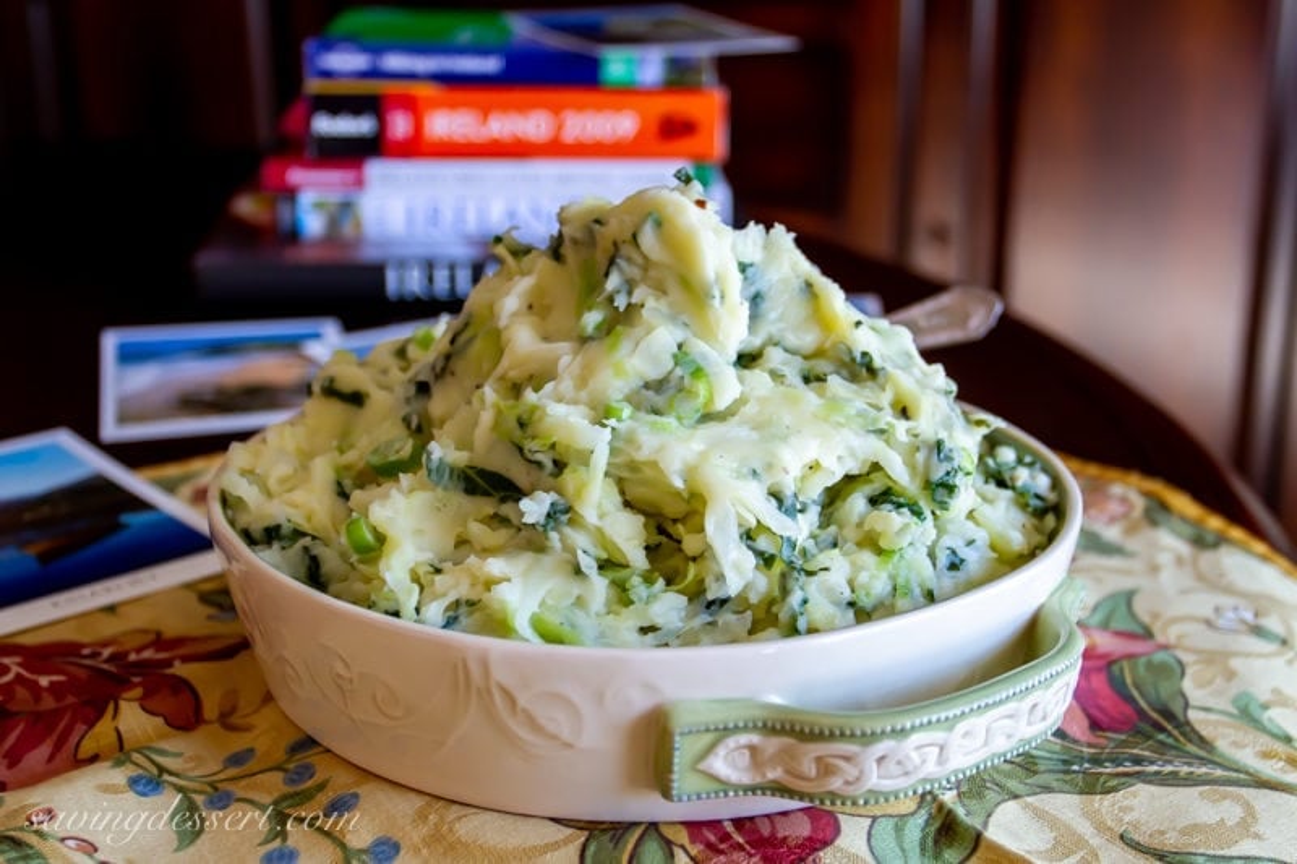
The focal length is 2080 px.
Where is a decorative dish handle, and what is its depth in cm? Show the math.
Position in the image: (873, 735)
Opposite edges: (659, 780), (1074, 686)
Span in pixels = sqrt((1074 - 659)**2 + (780 - 686)**2) = 426 px
Actual span ~ 11.3 cm
Depth = focal length * actual span / span in pixels = 2080 * 11.3 / 426 = 55.2 cm
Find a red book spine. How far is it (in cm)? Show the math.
Position in the image: (555, 122)
Opposite edges: (383, 122), (727, 122)
Span in pixels = 727 - 383 = 344 px
Actual span ~ 18.3 cm
Depth = focal length * actual span / span in pixels = 2080 * 18.3 / 344 = 110.7 cm
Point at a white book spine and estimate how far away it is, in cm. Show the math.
Position in the image: (482, 198)
Opposite edges: (300, 211), (722, 175)
Span in pixels = sqrt((722 - 300)**2 + (211 - 175)**2) = 424 px
Actual span ~ 22.5 cm
Depth = focal length * actual span / span in pixels = 2080 * 22.5 / 424 = 110.4 cm
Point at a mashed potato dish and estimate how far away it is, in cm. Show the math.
Position in the image: (642, 448)
Opposite edges: (227, 461), (1025, 454)
Span in pixels = sqrt((1025 - 227)**2 + (461 - 454)**2) = 798 px
Actual span ~ 22.7 cm
Depth = focal length * actual span / span in pixels = 2080 * 22.7 / 798 = 59.2 cm
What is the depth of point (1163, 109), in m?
1.372
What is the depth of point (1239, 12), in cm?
129.8
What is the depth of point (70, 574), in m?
0.716
